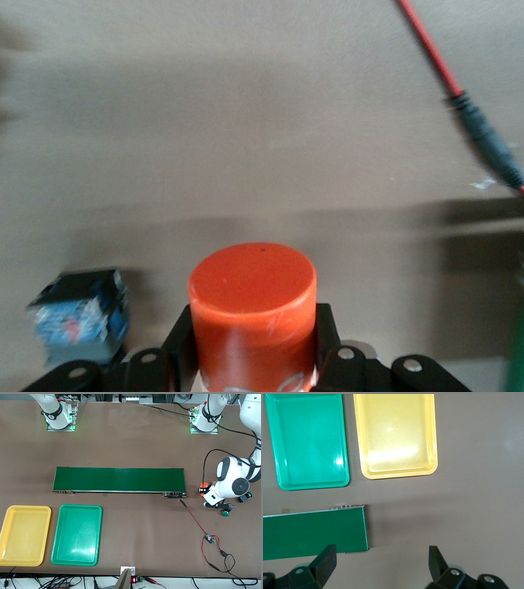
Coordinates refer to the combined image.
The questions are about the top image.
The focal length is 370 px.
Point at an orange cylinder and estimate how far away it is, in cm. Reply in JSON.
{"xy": [252, 299], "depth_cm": 12.3}
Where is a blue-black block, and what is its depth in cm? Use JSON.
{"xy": [80, 306], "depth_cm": 18.3}
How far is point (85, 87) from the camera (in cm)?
16.7
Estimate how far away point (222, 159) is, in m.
0.182
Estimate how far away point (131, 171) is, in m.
0.184
